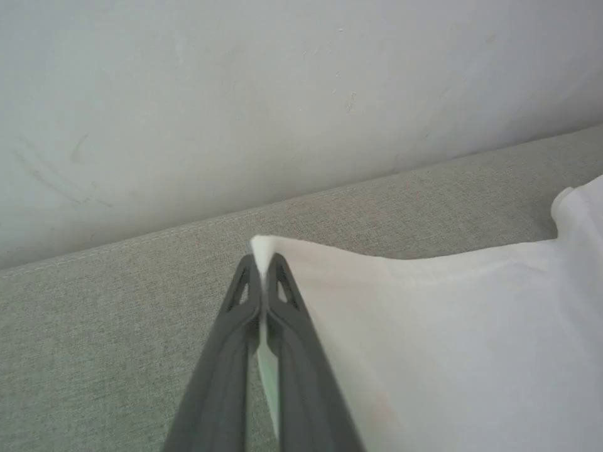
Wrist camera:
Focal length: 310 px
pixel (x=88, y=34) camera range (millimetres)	169
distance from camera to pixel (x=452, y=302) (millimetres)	198
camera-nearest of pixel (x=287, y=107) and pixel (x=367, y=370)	pixel (x=367, y=370)
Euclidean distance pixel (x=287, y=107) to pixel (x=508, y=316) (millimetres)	219
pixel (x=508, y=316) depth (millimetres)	196
